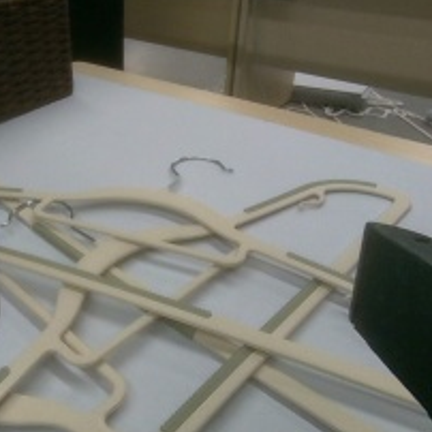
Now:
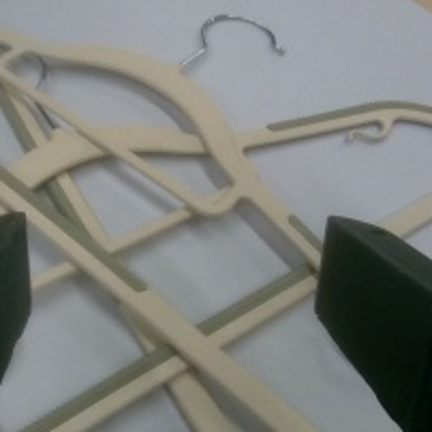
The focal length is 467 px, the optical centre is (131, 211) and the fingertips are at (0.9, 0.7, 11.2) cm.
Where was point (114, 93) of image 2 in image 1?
[126, 215]
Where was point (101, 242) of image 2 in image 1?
[162, 300]
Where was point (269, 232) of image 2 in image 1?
[276, 271]
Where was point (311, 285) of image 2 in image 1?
[325, 290]
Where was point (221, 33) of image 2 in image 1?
[185, 167]
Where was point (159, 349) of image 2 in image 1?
[235, 354]
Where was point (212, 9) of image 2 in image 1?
[172, 156]
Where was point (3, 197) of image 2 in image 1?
[78, 284]
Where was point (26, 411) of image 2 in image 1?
[152, 423]
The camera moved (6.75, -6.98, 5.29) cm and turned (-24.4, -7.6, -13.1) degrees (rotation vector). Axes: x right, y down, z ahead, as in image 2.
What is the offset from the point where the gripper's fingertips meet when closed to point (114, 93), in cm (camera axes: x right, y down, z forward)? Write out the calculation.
Same point in image 1: (126, 215)
Lens distortion: small
With the camera's turn undone = (126, 215) rotated by (24.4, 7.6, 13.1) degrees = (215, 11)
Disparity in x = 215 - 114 = 101 px
Pixels from centre = 215 - 131 = 84 px
Depth = (focal length × move right - pixels from centre × move ahead) / disparity = (467 × 6.75 - 84 × 5.29) / 101 = (3152.25 - 444.36) / 101 = 2707.89 / 101 = 26.8 cm
Right of the camera = (x - centre x) × depth / focal length = (114 - 131) × 26.8 / 467 = -1.0 cm
Down from the camera = (y - centre y) × depth / focal length = (93 - 211) × 26.8 / 467 = -6.8 cm
From the fingertips = (right, down, depth) - fingertips = (-1.0, -6.8, 26.8) - (0.9, 0.7, 11.2) = (-1.9, -7.5, 15.6) cm
Is that point where the fingertips would close? no
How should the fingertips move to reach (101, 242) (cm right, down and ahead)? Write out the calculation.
Same point in image 1: (162, 300)
Lens distortion: small
With the camera's turn undone = (162, 300) rotated by (24.4, 7.6, 13.1) degrees = (228, 112)
Disparity in y = 112 - 242 = -130 px
Pixels from centre = 112 - 211 = -99 px
Depth = (focal length × move down - pixels from centre × move ahead) / disparity = (467 × (-6.98) - (-99) × 5.29) / (-130) = (-3259.66 - (-523.71)) / (-130) = -2735.95 / (-130) = 21.0 cm
Right of the camera = (x - centre x) × depth / focal length = (101 - 131) × 21.0 / 467 = -1.3 cm
Down from the camera = (y - centre y) × depth / focal length = (242 - 211) × 21.0 / 467 = 1.4 cm
From the fingertips = (right, down, depth) - fingertips = (-1.3, 1.4, 21.0) - (0.9, 0.7, 11.2) = (-2.2, 0.7, 9.8) cm
Is that point where the fingertips would close? no
